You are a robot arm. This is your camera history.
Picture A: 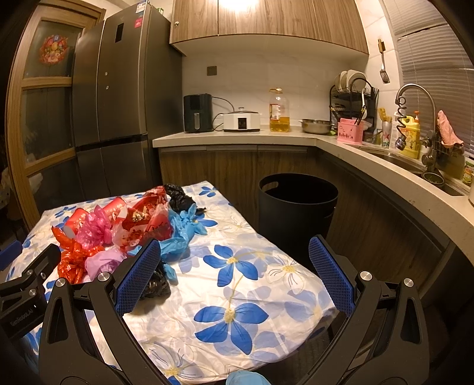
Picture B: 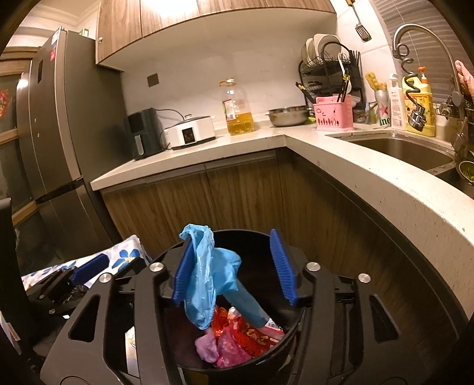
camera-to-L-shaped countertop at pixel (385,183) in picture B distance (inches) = 6.3
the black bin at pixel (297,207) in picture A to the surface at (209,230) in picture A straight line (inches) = 8.1
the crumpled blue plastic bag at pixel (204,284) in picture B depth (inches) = 3.7
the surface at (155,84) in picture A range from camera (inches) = 37.3
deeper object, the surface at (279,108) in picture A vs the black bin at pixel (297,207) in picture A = surface at (279,108) in picture A
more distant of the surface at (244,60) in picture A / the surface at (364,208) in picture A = surface at (244,60) in picture A
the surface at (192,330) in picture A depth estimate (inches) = 7.5
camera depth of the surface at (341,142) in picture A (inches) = 32.7
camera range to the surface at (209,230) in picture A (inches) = 16.1
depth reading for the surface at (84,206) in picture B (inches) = 26.4
